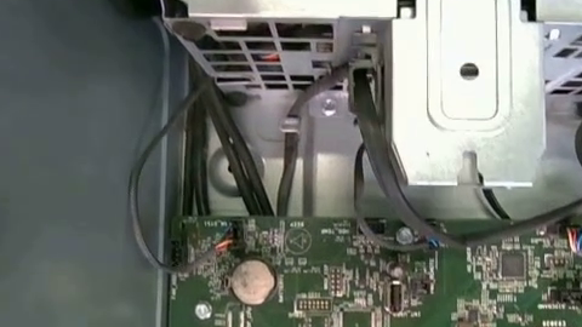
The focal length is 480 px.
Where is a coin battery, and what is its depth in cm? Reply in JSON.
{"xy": [255, 281], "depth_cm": 22.0}
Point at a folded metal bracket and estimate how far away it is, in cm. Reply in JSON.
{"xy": [468, 73], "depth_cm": 15.1}
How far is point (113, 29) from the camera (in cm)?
17.0
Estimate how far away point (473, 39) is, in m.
0.149
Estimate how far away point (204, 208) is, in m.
0.238
